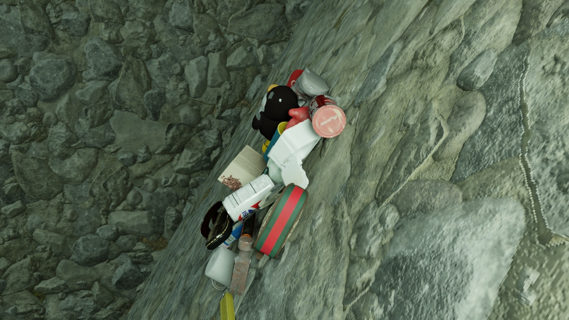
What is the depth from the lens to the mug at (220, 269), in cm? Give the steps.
Opposite edges: (230, 249), (215, 281)
Actual span across the view: about 8.6 cm
Apparent span = sqrt((230 - 215)^2 + (281 - 249)^2) = 35 px
Focal length: about 410 px
Distance from the camera = focal length * actual span / apparent span = 410 * 8.6 / 35 = 100.7 cm
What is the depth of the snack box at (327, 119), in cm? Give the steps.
Opposite edges: (326, 95), (326, 138)
Actual span across the view: about 9.6 cm
Apparent span = 138 - 95 = 43 px
Distance from the camera = focal length * actual span / apparent span = 410 * 9.6 / 43 = 91.5 cm
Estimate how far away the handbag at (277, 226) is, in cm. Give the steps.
Opposite edges: (295, 184), (258, 259)
Actual span across the view: about 17.1 cm
Apparent span = sqrt((295 - 258)^2 + (259 - 184)^2) = 84 px
Distance from the camera = focal length * actual span / apparent span = 410 * 17.1 / 84 = 83.5 cm
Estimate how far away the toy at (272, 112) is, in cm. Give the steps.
Opposite edges: (292, 89), (259, 132)
Actual span across the view: about 15.5 cm
Apparent span = sqrt((292 - 259)^2 + (132 - 89)^2) = 54 px
Distance from the camera = focal length * actual span / apparent span = 410 * 15.5 / 54 = 117.7 cm
